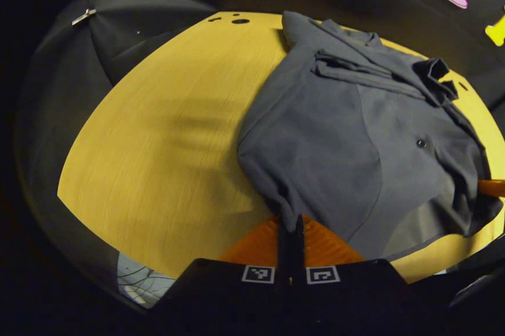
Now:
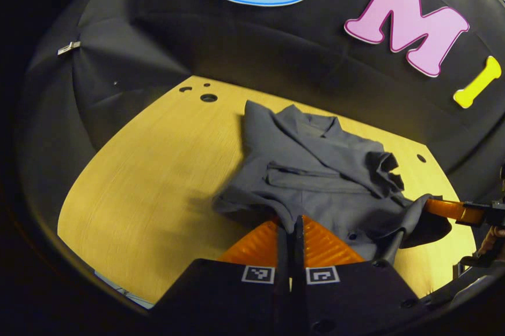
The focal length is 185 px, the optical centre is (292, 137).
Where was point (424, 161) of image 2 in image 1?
[466, 89]
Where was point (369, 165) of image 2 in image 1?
[418, 73]
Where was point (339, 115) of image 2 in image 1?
[376, 34]
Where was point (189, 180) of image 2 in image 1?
[230, 82]
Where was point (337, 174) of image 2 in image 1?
[389, 74]
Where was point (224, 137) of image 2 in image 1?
[264, 48]
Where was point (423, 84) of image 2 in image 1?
[455, 13]
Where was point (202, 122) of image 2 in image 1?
[234, 39]
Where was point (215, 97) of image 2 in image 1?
[246, 20]
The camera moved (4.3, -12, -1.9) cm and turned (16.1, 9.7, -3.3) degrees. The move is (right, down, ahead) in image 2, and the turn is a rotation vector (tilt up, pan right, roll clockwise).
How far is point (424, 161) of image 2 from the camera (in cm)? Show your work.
Same point in image 1: (466, 89)
Lens distortion: too large to triangulate
Estimated depth ≈ 62.1 cm
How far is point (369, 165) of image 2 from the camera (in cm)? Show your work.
Same point in image 1: (418, 73)
Lens distortion: too large to triangulate
Estimated depth ≈ 42.6 cm
